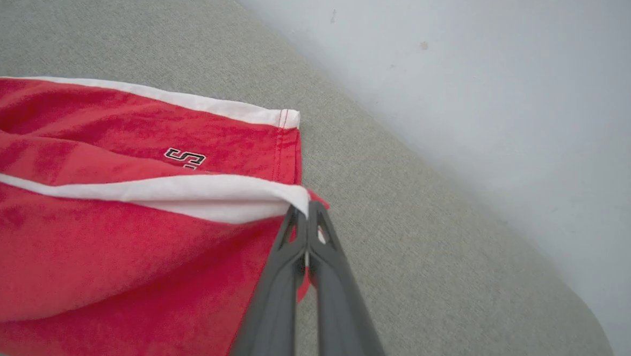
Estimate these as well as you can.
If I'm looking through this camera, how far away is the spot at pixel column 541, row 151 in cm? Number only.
29.1
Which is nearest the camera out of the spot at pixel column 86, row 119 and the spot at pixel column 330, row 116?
spot at pixel column 86, row 119
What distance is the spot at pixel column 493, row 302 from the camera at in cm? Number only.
22.7
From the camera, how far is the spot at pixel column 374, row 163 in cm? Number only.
27.9
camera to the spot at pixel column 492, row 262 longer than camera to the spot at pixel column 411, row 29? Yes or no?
no
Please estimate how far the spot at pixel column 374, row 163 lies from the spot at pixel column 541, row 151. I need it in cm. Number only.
18.8
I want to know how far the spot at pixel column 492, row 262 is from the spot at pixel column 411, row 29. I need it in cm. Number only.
26.4
